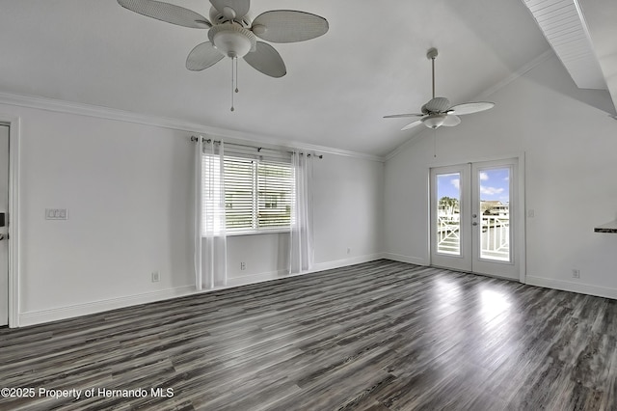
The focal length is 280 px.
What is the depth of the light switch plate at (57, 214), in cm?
326.4
